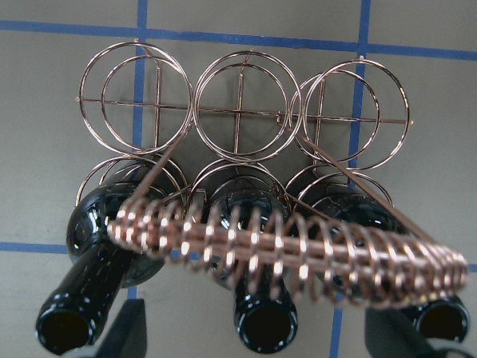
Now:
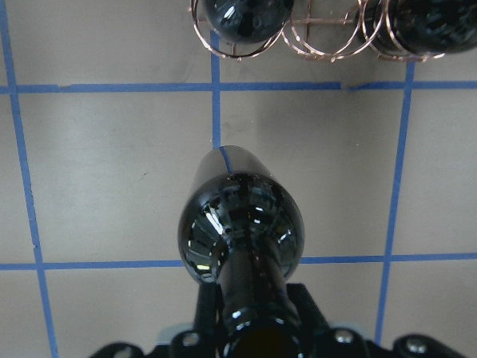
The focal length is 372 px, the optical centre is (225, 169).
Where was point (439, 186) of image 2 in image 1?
out of view
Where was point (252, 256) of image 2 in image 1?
moved
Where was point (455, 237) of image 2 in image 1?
out of view
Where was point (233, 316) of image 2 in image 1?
on the gripper
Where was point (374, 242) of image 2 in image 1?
out of view
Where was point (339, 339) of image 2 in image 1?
on the gripper
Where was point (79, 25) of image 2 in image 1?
out of view
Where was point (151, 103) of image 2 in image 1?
[60, 265]
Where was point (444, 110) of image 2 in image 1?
hidden
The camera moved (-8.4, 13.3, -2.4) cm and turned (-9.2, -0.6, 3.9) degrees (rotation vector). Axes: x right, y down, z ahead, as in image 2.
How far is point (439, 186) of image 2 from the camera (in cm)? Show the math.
Same point in image 1: out of view, so can't triangulate
Estimated depth: about 49.4 cm
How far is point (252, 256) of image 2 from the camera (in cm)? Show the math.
Same point in image 1: it moved, so can't triangulate
Estimated depth: about 16.0 cm
